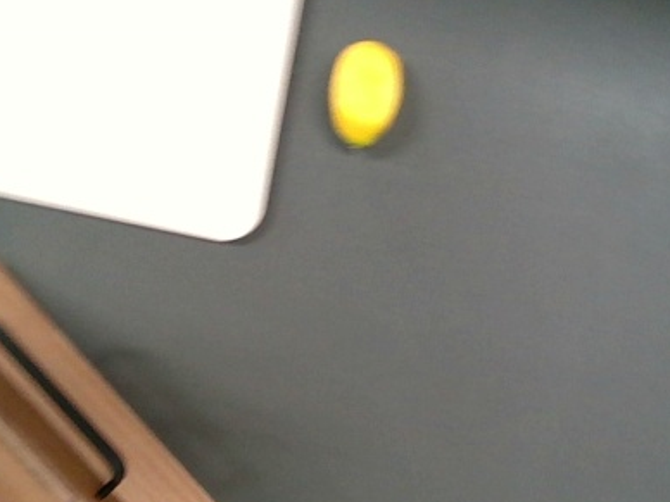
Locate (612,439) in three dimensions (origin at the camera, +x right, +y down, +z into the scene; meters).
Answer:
(0.265, 0.180, 0.602)

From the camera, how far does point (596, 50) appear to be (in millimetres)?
569

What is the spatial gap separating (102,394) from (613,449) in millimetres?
484

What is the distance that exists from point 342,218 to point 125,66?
0.229m

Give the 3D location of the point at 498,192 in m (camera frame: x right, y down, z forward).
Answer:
(0.146, -0.052, 0.589)

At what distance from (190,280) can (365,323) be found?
16.5 cm

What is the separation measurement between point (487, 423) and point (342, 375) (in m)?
0.146

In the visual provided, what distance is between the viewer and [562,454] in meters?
0.609

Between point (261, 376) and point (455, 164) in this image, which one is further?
point (261, 376)

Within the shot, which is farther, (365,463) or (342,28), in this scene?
(365,463)

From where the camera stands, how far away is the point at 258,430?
63.6 centimetres

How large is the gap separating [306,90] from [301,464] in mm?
349

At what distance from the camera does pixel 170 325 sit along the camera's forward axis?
2.076 feet

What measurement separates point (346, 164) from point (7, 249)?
32.1cm

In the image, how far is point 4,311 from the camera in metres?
0.598

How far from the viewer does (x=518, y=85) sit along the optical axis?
22.76 inches

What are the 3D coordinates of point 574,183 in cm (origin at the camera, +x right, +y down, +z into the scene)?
(21.3, -6.0, 58.2)

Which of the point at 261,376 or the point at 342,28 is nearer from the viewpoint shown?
the point at 342,28

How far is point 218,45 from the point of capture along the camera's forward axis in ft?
1.967

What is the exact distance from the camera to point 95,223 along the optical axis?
0.629 meters

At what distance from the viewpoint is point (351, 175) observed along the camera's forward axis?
0.601 metres
